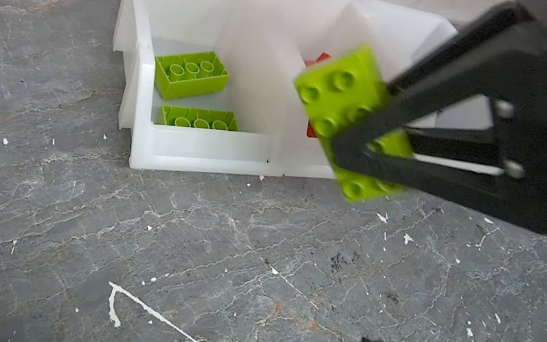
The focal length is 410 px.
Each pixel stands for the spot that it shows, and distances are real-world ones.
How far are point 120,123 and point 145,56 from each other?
0.074 metres

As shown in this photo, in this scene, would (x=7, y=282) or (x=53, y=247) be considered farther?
(x=53, y=247)

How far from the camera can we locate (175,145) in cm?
27.6

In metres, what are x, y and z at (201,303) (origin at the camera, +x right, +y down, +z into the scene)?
(-0.047, 0.079, 0.265)

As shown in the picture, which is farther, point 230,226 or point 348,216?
point 348,216

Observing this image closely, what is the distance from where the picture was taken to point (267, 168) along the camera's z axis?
0.316 m

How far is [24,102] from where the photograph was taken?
27.9cm

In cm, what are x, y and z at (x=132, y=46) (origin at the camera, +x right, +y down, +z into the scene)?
(-11.4, -9.5, 31.2)

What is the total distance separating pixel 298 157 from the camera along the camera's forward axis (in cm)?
32.7

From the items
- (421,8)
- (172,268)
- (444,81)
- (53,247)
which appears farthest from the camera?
(421,8)

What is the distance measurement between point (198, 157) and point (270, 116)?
6.9 cm

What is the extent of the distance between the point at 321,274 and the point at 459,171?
16.3 centimetres

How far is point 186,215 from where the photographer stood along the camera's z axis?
29.5 centimetres

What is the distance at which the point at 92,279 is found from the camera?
0.237 m

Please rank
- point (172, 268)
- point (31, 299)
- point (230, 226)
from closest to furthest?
point (31, 299), point (172, 268), point (230, 226)

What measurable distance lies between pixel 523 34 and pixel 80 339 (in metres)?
0.232

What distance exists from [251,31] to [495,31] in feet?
0.664

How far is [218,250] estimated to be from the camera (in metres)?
0.293

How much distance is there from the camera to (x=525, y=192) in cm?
16.9

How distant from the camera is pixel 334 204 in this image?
37.5 centimetres

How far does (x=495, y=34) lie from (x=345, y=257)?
19.4cm

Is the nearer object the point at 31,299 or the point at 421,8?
the point at 31,299

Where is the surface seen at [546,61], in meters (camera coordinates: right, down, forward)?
(0.078, -0.031, 0.146)
